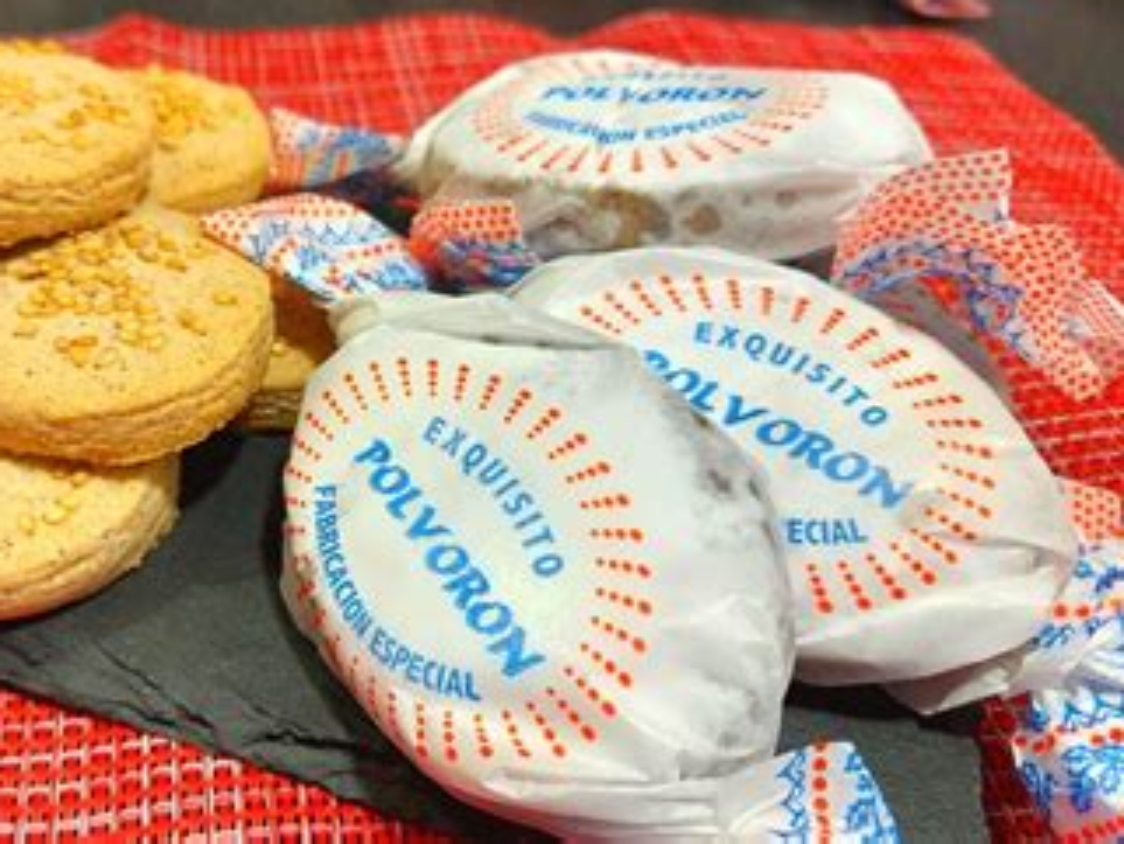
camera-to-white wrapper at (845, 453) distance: 260 millimetres
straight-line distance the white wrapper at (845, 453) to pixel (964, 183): 43 millimetres
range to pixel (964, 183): 277 millimetres
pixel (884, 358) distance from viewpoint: 268 millimetres
